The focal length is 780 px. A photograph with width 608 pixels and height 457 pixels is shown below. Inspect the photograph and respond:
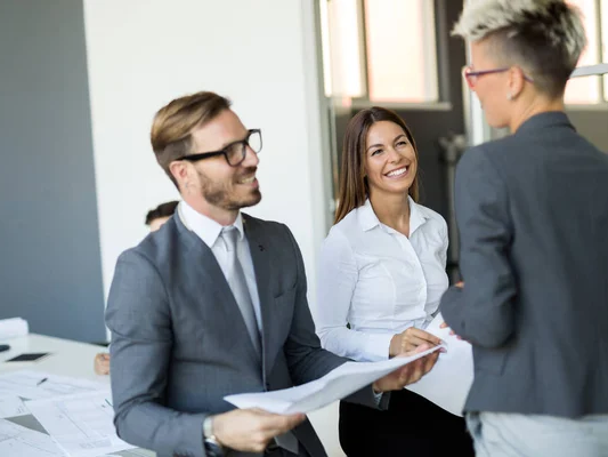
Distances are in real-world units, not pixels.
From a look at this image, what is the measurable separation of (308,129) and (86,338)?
2564 mm

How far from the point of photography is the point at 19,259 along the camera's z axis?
223 inches

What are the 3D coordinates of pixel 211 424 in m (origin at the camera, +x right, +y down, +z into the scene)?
(-0.18, 0.37, 1.48)

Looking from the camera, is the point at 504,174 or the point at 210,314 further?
the point at 210,314

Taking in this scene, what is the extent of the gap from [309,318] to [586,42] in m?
0.87

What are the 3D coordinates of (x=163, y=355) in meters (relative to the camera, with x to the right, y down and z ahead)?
(-0.27, 0.25, 1.53)

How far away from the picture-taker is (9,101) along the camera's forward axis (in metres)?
5.62

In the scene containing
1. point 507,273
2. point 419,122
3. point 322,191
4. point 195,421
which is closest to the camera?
point 507,273

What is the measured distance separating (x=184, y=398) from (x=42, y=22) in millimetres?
4906

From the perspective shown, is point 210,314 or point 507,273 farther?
point 210,314

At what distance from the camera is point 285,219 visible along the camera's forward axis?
4.90 metres

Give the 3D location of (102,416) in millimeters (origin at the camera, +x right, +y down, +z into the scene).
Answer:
(-572, 532, 2213)

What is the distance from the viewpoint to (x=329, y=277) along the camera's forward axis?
7.31 feet

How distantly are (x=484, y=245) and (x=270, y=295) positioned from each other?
0.60m

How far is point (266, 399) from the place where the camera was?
140 cm

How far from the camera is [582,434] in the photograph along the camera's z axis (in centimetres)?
124

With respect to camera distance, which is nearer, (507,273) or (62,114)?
(507,273)

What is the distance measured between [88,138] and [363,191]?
4.19 metres

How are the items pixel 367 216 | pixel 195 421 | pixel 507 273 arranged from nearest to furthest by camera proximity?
pixel 507 273 → pixel 195 421 → pixel 367 216

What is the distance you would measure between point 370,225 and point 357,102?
10.4 ft

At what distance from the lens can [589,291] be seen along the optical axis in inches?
48.8

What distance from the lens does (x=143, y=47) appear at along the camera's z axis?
18.8ft

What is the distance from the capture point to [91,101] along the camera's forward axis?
6084 mm
